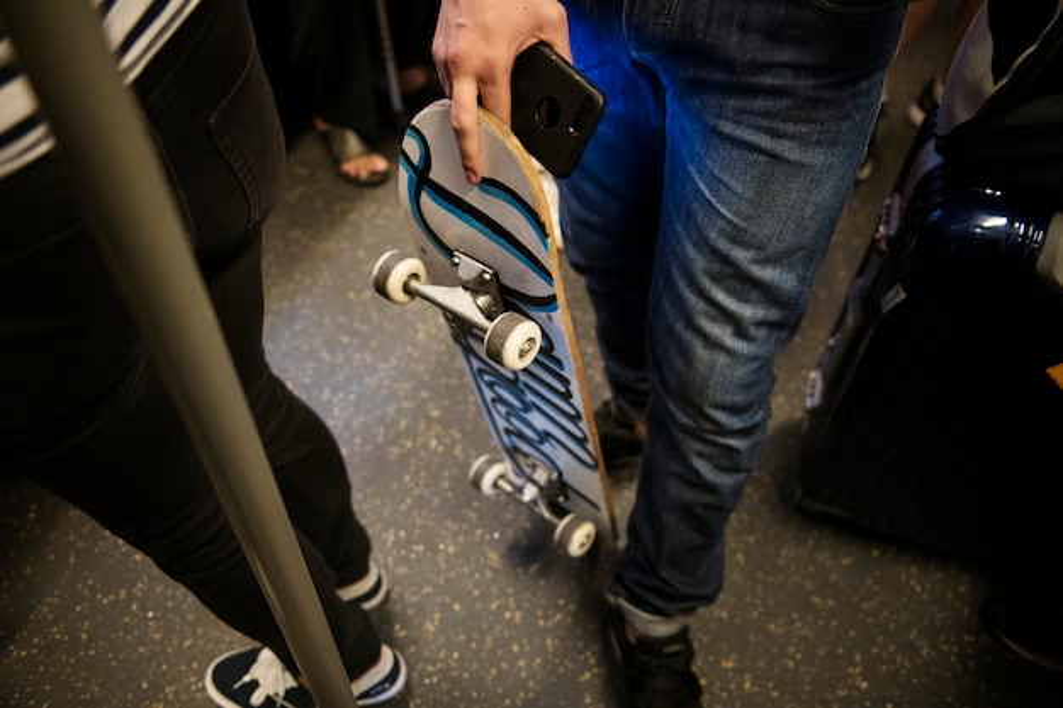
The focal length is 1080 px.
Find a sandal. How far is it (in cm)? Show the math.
Location: (350, 151)
Edge pixels: (320, 123), (381, 184)
Size in pixels = sqrt((381 - 320)^2 + (184 - 123)^2) = 86 px
Real size: about 19.9 cm
Depth = focal length * real size / size in pixels = 1080 * 19.9 / 86 = 249.9 cm
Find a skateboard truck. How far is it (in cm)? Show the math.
Location: (464, 304)
Edge pixels: (381, 257), (539, 347)
Size in pixels = sqrt((539 - 381)^2 + (347 - 257)^2) = 182 px
Real size: about 20.7 cm
Depth = focal length * real size / size in pixels = 1080 * 20.7 / 182 = 122.8 cm
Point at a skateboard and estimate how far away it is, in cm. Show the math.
Location: (501, 320)
Edge pixels: (430, 106), (583, 554)
Size in pixels = sqrt((583 - 430)^2 + (554 - 106)^2) = 473 px
Real size: about 54.9 cm
Depth = focal length * real size / size in pixels = 1080 * 54.9 / 473 = 125.4 cm
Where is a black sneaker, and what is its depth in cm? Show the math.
Location: (618, 435)
Edge pixels: (607, 399), (629, 462)
Size in pixels = sqrt((629 - 607)^2 + (462 - 399)^2) = 67 px
Real size: about 11.2 cm
Depth = focal length * real size / size in pixels = 1080 * 11.2 / 67 = 180.5 cm
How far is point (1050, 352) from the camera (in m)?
1.281
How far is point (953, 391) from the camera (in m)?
1.384
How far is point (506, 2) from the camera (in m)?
1.063
